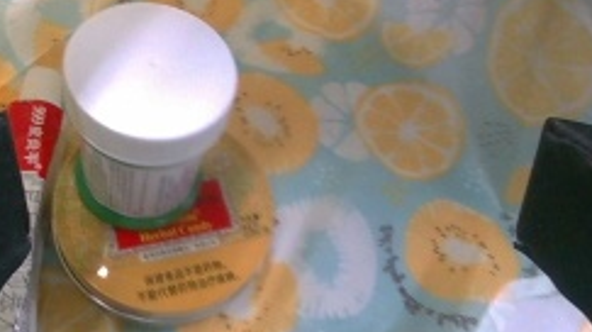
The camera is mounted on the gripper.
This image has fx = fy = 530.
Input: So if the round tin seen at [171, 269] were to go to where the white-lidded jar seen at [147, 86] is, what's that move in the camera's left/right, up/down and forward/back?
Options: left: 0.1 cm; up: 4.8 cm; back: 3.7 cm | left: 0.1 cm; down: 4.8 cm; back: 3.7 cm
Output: left: 0.1 cm; up: 4.8 cm; back: 3.7 cm
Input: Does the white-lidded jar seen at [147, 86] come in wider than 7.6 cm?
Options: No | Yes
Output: No
